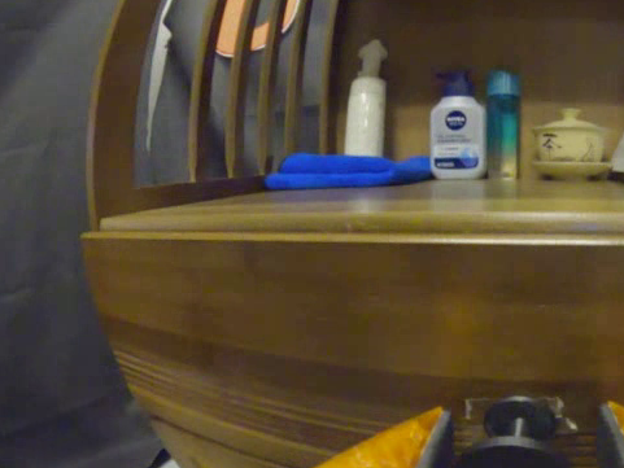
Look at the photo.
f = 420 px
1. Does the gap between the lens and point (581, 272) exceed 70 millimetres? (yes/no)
Yes
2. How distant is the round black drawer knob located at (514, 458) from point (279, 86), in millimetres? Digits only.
448
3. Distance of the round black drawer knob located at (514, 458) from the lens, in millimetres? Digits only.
95
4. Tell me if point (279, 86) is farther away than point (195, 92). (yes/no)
Yes
